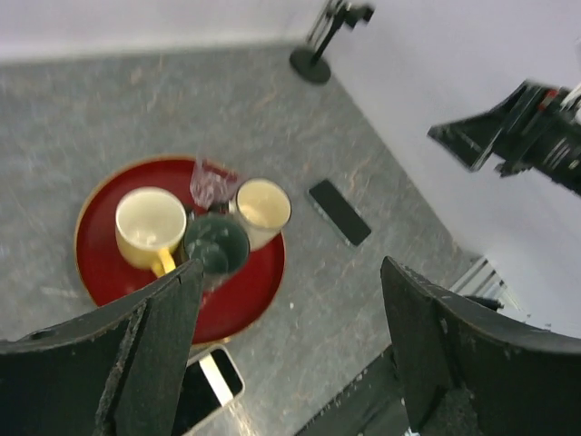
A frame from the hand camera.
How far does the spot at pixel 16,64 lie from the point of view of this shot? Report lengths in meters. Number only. 0.56
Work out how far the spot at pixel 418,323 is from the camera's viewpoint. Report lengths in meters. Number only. 0.10
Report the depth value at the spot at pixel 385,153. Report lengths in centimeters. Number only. 87
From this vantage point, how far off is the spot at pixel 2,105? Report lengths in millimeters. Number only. 519
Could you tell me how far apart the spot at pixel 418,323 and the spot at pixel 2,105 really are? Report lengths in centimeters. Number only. 66
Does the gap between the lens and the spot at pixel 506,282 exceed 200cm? no
